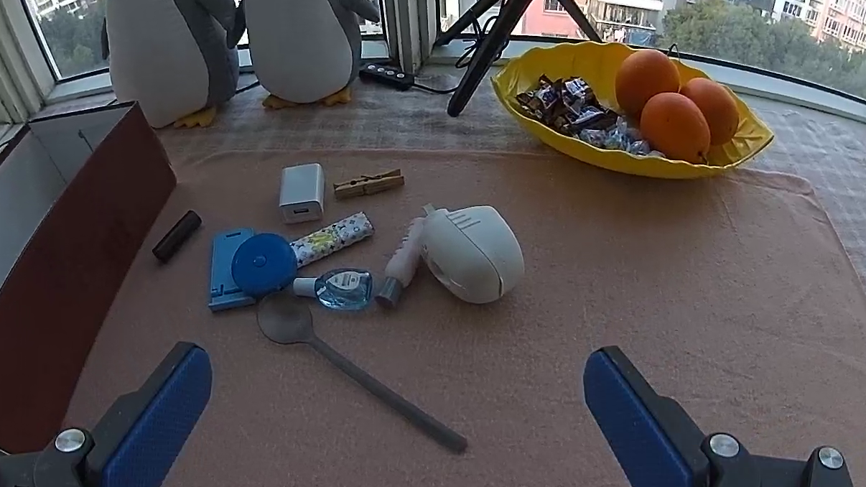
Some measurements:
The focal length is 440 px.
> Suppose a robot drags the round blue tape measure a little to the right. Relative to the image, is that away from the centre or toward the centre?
toward the centre
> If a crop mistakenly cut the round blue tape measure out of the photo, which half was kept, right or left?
right
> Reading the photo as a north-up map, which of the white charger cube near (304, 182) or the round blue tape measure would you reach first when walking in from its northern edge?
the white charger cube
